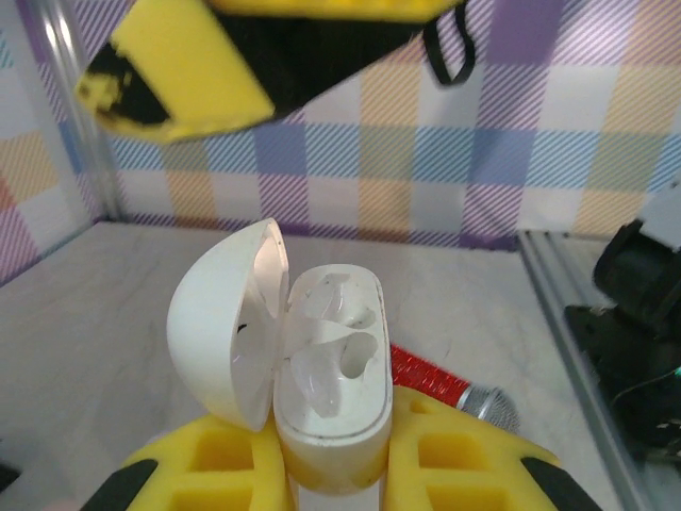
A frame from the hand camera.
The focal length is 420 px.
Question: From this vantage point, how far off is point (493, 179)? Measure in centimeters. Answer in JSON.
Answer: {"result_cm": 65.8}

Question: From the camera's viewpoint, is point (663, 229) closer in than the upright case at (328, 373)? Answer in JSON.
Answer: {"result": false}

Question: From the upright case at (328, 373), how far is point (663, 229)? Measure in centimeters. Answer in JSON.
Answer: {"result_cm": 37.2}

